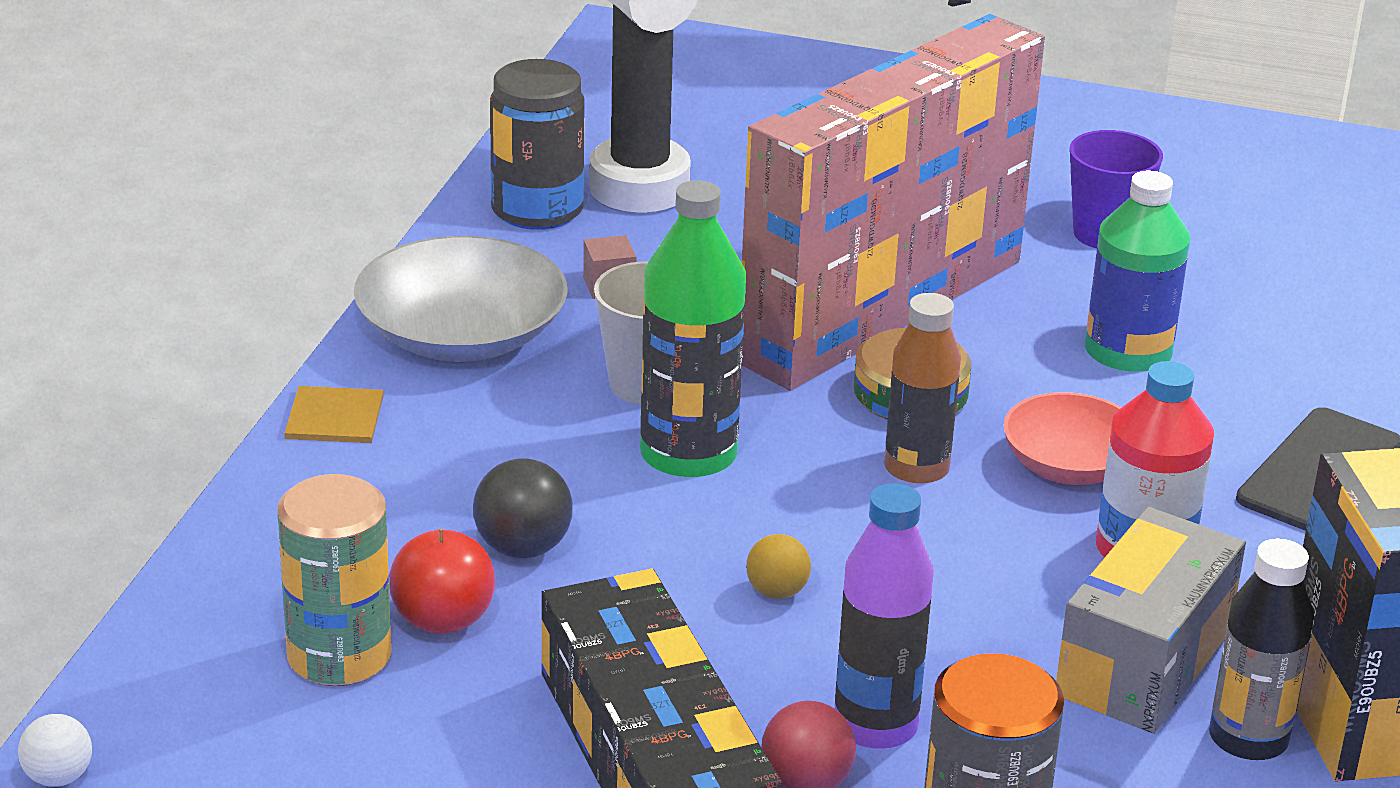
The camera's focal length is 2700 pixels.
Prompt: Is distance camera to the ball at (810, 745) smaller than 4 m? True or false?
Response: True

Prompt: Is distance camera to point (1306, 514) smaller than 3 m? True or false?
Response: True

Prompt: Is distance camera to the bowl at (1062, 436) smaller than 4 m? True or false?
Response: True

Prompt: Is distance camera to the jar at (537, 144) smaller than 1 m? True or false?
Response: False

